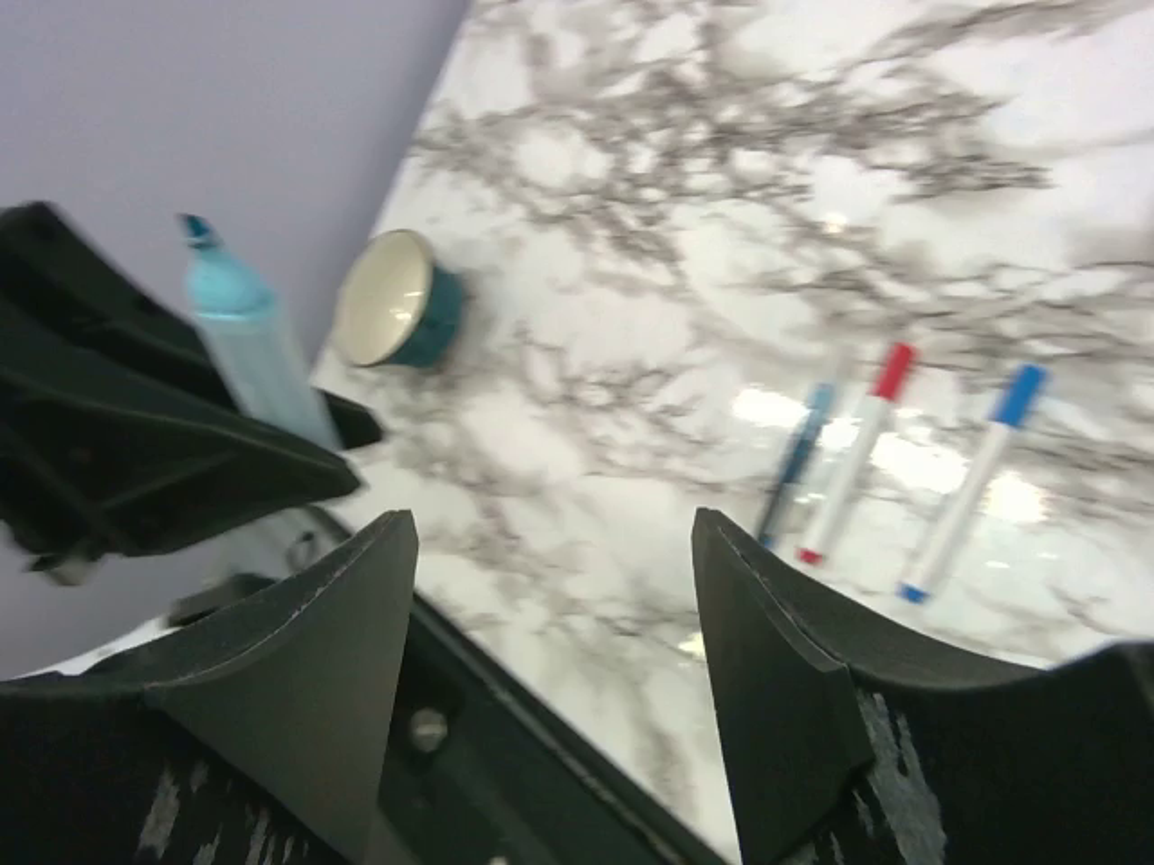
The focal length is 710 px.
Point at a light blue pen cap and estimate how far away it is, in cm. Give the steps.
Location: (1016, 404)
Opposite edges: (1005, 424), (1034, 366)
Size in the image = sqrt((1034 - 1005)**2 + (424 - 366)**2) = 65 px
Physical size ~ 3.0 cm
Depth = focal length * physical size / size in the image = 710 * 3.0 / 65 = 32.8 cm
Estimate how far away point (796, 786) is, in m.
0.078
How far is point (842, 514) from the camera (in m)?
0.366
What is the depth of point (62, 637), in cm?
66.9
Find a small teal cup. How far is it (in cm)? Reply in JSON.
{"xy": [399, 307], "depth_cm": 55.8}
